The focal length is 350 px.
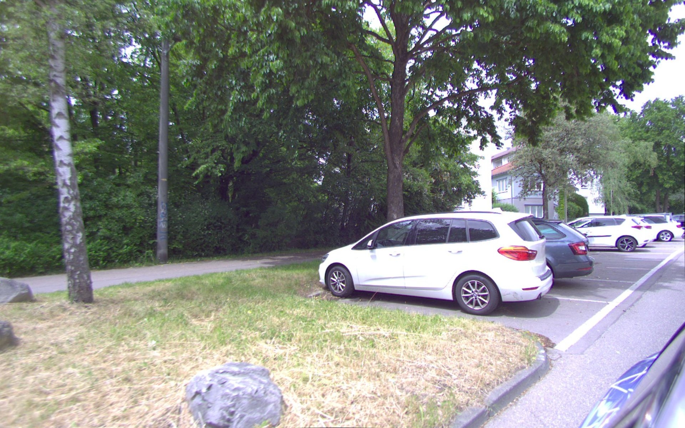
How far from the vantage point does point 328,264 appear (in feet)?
24.6

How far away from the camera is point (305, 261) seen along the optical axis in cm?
1025

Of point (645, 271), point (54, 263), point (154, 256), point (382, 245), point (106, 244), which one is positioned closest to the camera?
point (382, 245)

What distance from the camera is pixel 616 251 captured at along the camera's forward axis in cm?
1390

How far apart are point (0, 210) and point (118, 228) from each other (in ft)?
9.33

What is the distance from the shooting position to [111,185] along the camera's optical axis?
1327 cm

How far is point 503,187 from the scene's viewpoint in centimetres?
4590

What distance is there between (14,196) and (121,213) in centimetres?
257

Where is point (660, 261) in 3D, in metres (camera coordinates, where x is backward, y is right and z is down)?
(-10.64, 9.68, 1.50)

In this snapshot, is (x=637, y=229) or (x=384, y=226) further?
(x=637, y=229)

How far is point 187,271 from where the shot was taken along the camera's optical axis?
9.62 metres

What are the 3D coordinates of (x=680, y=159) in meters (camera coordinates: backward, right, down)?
(-39.26, 37.94, -5.37)

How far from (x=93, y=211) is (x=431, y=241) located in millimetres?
10226

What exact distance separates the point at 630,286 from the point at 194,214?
12.7 m

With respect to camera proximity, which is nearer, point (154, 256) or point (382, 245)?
point (382, 245)

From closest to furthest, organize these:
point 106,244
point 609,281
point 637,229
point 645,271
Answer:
point 609,281
point 645,271
point 106,244
point 637,229

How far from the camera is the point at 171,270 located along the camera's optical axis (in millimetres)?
9674

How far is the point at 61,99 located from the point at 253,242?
1003 cm

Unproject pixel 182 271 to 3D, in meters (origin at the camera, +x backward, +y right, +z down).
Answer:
(-9.57, -4.21, 1.61)

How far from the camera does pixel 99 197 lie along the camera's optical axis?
434 inches

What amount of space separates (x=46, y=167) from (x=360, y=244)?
30.2 feet

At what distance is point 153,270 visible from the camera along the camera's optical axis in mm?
9741

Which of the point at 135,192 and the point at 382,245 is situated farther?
the point at 135,192
